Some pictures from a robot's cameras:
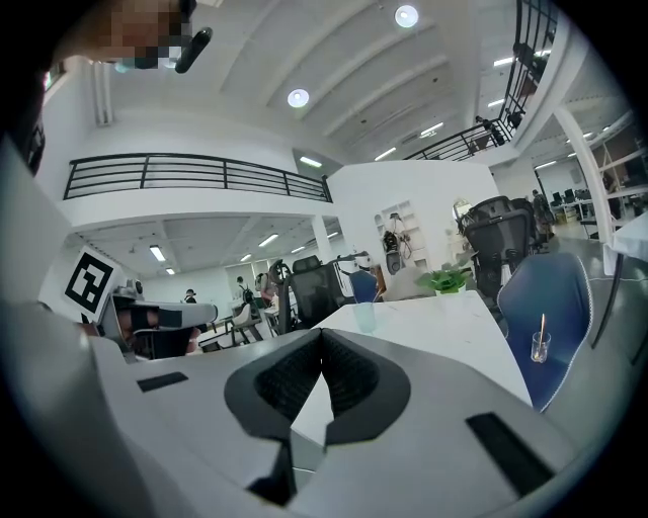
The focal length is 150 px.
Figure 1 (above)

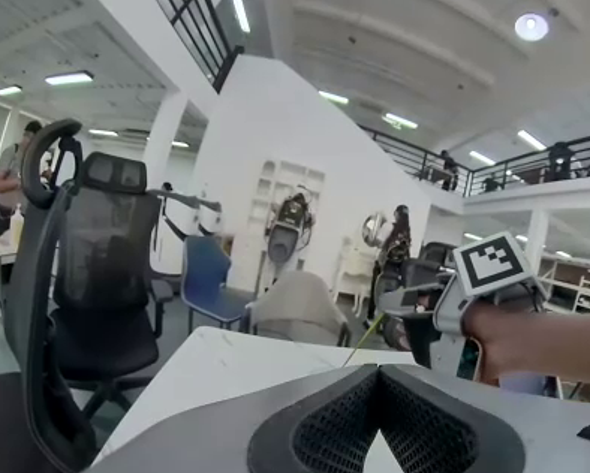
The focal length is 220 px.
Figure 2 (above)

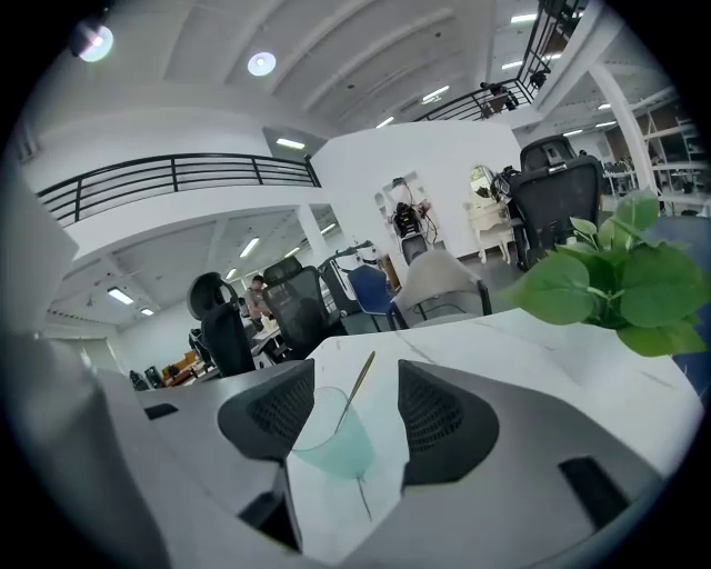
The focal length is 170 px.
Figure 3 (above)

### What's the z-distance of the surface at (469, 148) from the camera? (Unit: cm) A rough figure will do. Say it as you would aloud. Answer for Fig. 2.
six hundred centimetres

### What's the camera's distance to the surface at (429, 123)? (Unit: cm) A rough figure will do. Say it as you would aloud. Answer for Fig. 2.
six hundred fifty centimetres

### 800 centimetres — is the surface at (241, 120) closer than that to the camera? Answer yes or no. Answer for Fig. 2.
yes

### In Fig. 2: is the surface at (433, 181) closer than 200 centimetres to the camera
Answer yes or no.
no

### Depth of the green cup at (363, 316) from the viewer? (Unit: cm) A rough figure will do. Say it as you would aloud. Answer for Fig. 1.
fifty-two centimetres

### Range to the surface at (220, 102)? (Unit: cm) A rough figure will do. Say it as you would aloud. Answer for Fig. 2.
three hundred fifty-seven centimetres

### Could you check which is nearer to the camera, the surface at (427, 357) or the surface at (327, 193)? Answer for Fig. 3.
the surface at (427, 357)

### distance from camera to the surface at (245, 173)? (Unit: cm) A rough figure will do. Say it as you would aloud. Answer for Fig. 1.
two hundred ninety centimetres

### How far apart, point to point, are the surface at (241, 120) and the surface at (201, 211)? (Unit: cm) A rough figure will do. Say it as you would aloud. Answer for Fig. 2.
one hundred sixty-three centimetres

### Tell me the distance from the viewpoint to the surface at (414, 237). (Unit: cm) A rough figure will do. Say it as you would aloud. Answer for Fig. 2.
three hundred forty-seven centimetres

